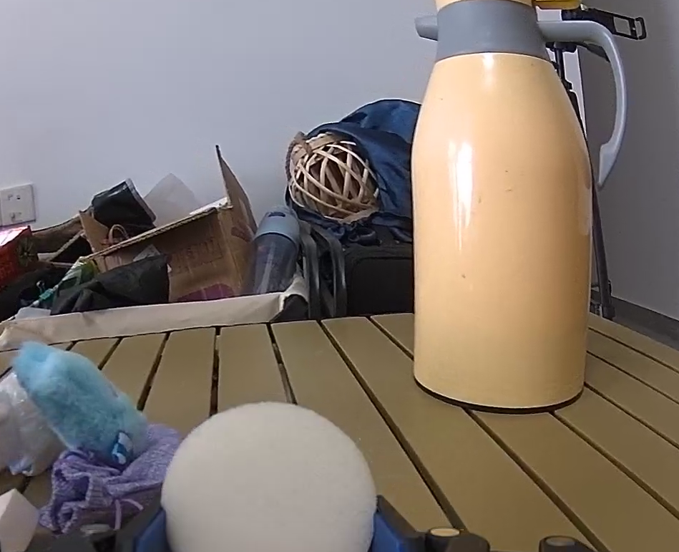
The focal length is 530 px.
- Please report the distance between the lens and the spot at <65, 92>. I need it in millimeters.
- Approximately 1053mm.
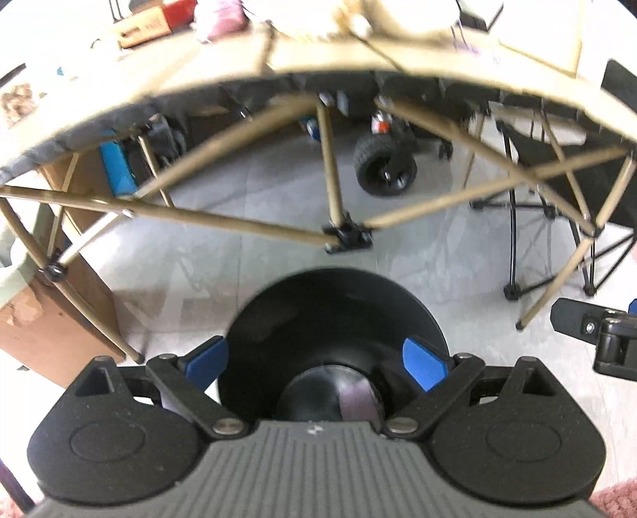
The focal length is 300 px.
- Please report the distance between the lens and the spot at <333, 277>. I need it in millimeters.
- Approximately 324mm.
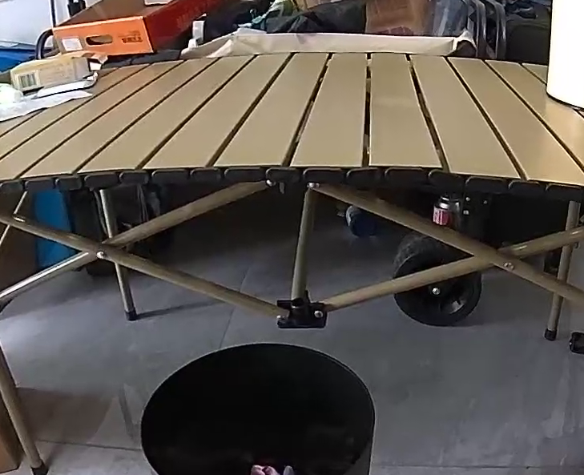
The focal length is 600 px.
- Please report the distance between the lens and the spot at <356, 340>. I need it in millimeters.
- Approximately 1074mm.
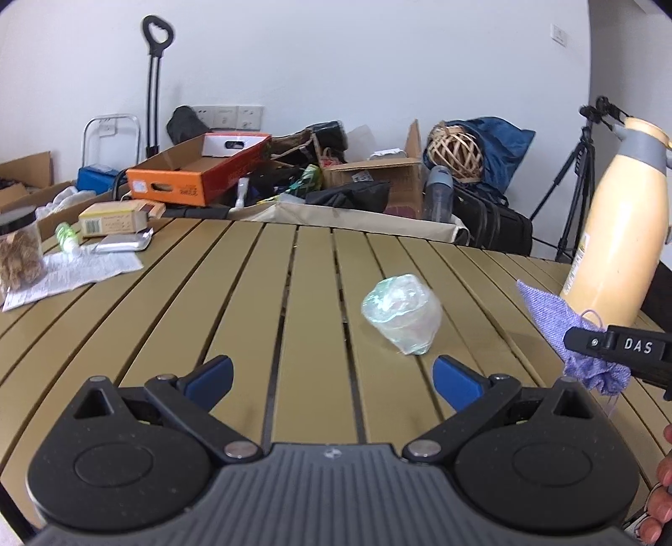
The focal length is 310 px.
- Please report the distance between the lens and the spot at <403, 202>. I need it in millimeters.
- Approximately 711mm.
